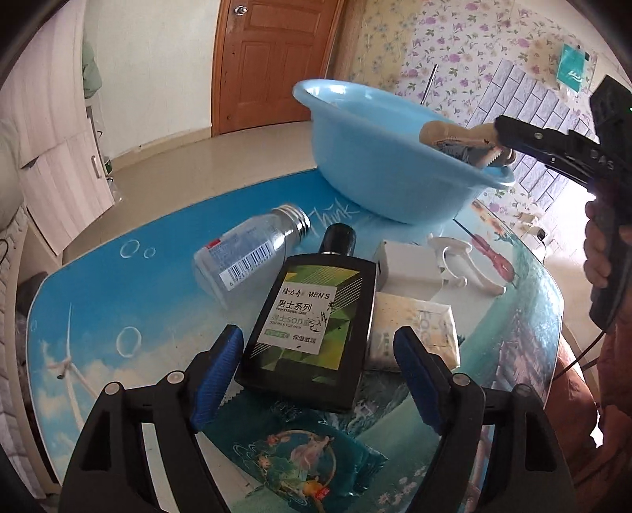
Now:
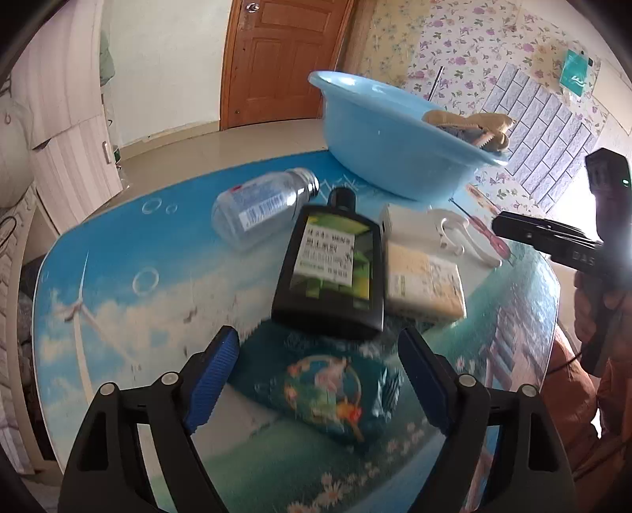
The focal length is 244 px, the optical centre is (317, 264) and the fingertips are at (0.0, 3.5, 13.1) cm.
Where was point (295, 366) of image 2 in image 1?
[275, 437]
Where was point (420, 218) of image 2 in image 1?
[419, 255]
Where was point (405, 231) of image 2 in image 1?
[403, 272]
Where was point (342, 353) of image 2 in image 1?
[324, 428]
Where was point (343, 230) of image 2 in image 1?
[323, 283]
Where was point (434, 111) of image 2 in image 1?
[433, 122]
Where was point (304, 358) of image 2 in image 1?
[286, 431]
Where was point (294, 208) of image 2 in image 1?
[284, 253]
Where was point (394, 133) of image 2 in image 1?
[387, 156]
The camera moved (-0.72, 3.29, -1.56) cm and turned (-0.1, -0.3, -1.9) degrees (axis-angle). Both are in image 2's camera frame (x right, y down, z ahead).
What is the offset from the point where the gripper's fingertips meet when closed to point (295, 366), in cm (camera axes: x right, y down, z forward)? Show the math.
Same point in image 1: (275, 437)
Lens distortion: too large to triangulate
Estimated depth ≈ 11.9 cm
Right of the camera ≈ -1.1 cm
Down from the camera ≈ 5.3 cm
From the fingertips = (right, down, depth) − fingertips = (-1.1, 5.3, 11.9) − (0.0, 3.5, 13.1) = (-1.1, 1.8, -1.2) cm
If I closed now, would that point be between the fingertips? maybe
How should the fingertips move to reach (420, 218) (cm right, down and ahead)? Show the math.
Same point in image 1: (419, 255)
Lens distortion: too large to triangulate
Estimated depth ≈ 18.3 cm
Right of the camera ≈ 8.4 cm
Down from the camera ≈ -3.8 cm
From the fingertips = (right, down, depth) − fingertips = (8.4, -3.8, 18.3) − (0.0, 3.5, 13.1) = (8.4, -7.3, 5.2) cm
If I closed now, would that point be between the fingertips? no
